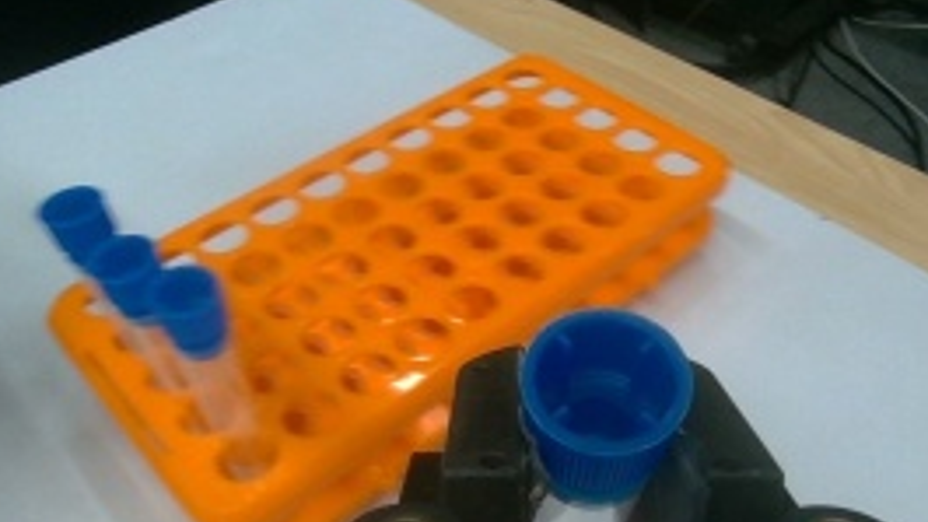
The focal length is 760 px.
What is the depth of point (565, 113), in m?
0.331
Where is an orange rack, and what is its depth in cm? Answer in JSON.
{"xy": [513, 208], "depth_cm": 29.7}
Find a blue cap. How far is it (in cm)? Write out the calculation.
Pixel: (604, 369)
Endpoints: (607, 310), (607, 502)
Size in the image = 502 − 310 = 192 px
True size ≈ 2.2 cm
Depth = focal length × true size ÷ size in the image = 760 × 2.2 ÷ 192 = 8.7 cm
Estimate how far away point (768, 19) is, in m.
1.510
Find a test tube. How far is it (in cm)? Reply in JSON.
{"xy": [187, 299], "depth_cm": 17.1}
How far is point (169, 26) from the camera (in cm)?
48.7
